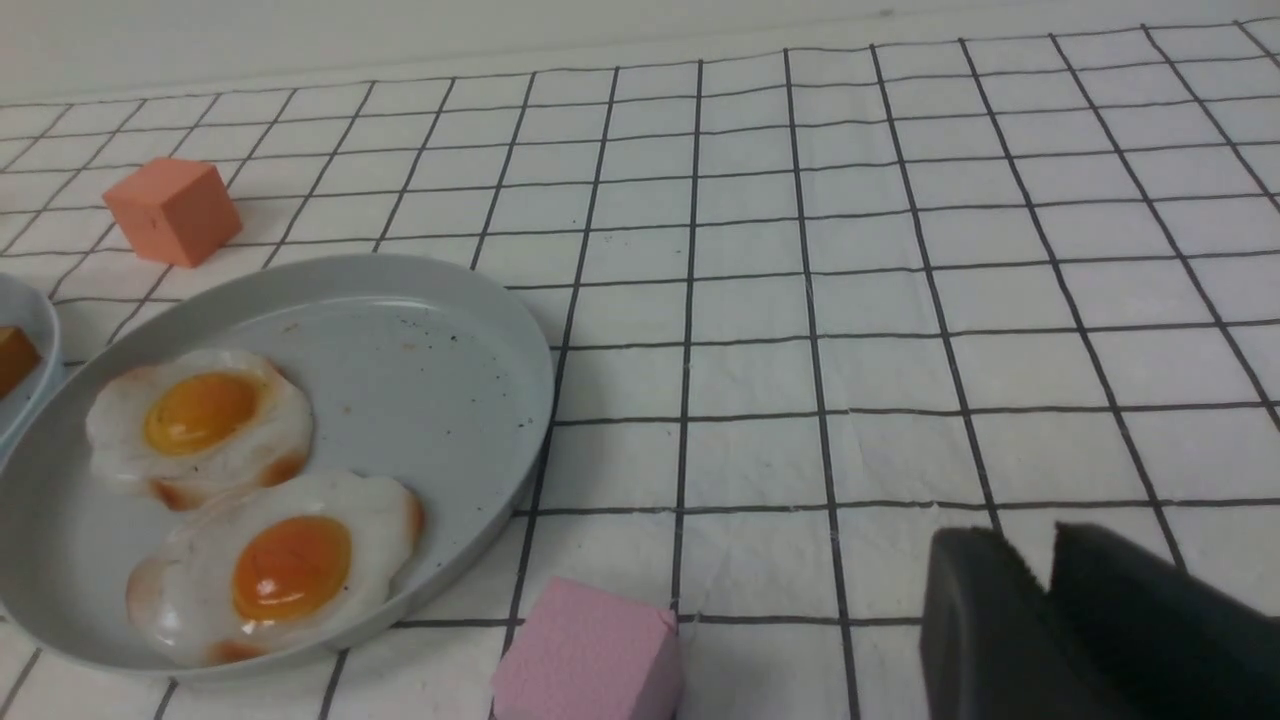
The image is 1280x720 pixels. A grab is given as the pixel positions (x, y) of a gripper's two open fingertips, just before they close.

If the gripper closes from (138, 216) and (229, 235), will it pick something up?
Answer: Yes

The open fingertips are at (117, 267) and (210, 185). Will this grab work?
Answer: Yes

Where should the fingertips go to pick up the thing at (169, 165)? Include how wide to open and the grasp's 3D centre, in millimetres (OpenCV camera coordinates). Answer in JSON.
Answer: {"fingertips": [[86, 248], [273, 216]], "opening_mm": 85, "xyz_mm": [-220, -66, 419]}

